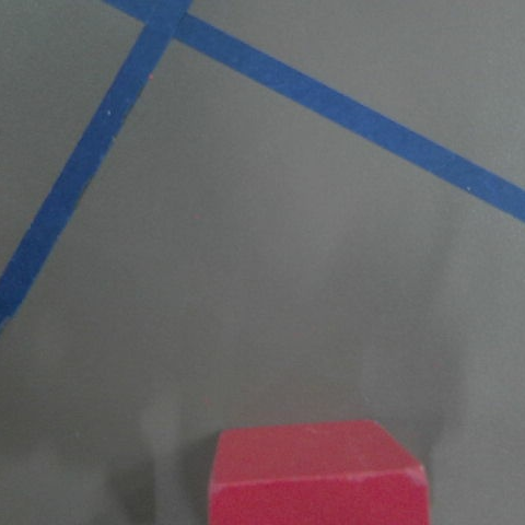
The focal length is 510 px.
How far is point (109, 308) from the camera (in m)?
0.161
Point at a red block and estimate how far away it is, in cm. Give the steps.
Location: (342, 473)
Endpoints: (212, 472), (424, 472)
Span in pixels = 424 − 212 = 212 px
Actual span ≈ 4.8 cm
Distance = focal length × actual span ÷ span in pixels = 510 × 4.8 ÷ 212 = 11.5 cm
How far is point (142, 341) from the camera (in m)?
0.161
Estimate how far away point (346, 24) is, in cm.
17.1
